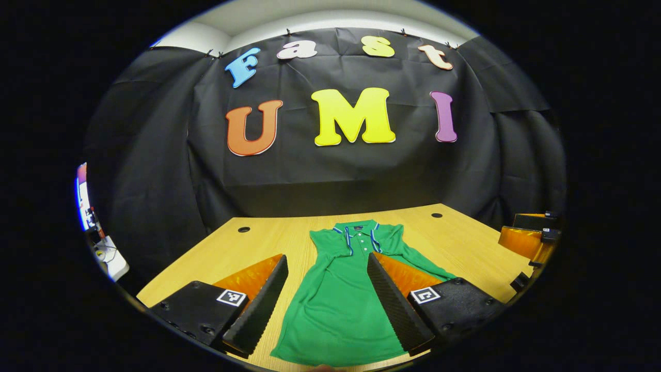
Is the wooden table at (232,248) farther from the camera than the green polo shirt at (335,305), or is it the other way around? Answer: the wooden table
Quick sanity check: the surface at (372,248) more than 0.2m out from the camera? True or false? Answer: true
